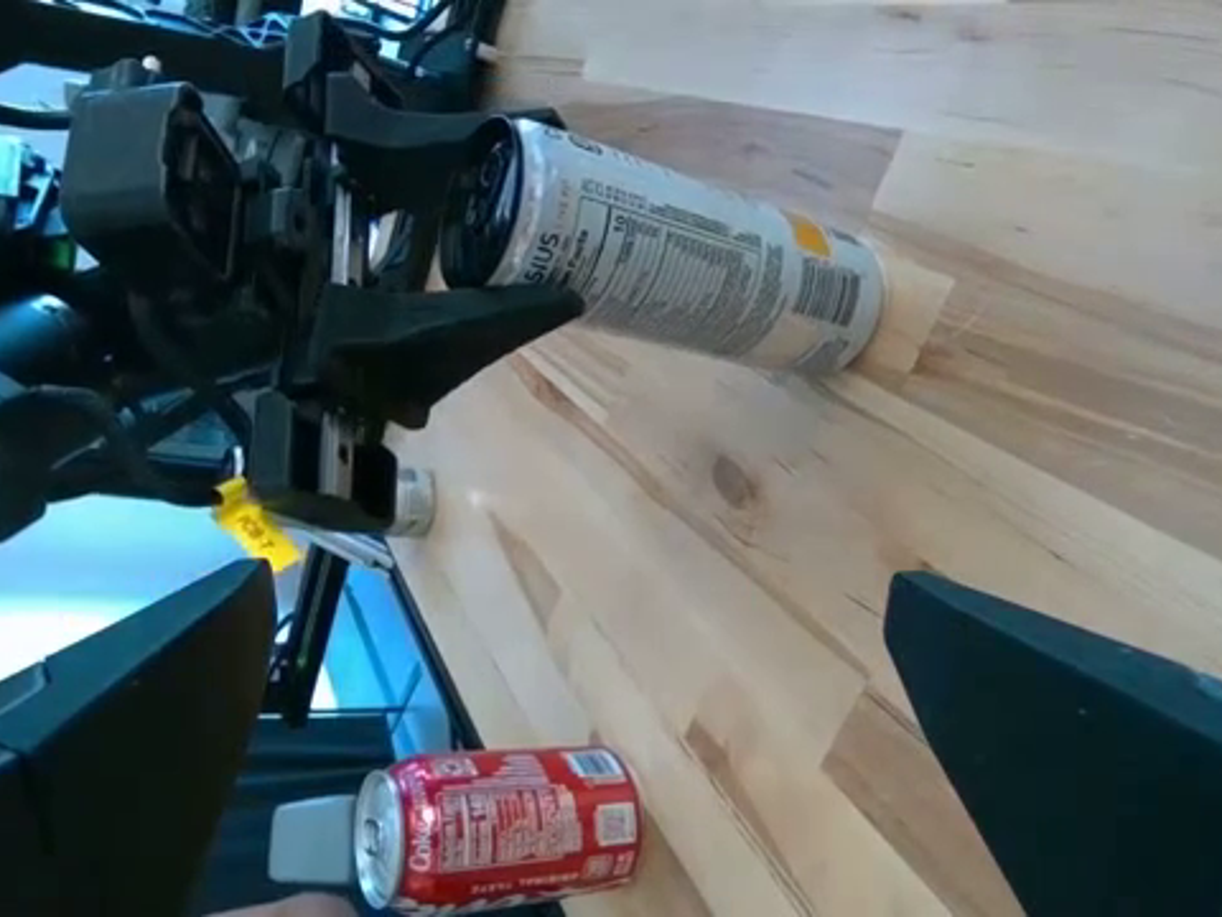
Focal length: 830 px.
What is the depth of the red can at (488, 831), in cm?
37.8
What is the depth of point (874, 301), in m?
0.305
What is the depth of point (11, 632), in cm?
301.3
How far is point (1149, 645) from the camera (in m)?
0.217
